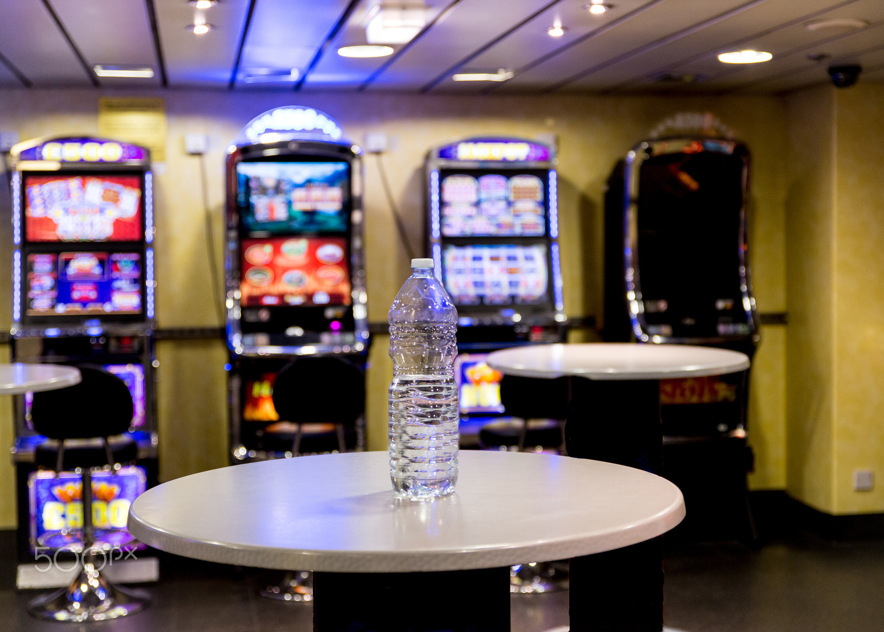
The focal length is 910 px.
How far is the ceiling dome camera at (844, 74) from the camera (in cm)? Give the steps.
Edges: (827, 70), (861, 70)
Physical size ≈ 18.7 cm
Size in pixels = 861 − 827 = 34 px
Depth = focal length × physical size / size in pixels = 910 × 18.7 / 34 = 500.5 cm
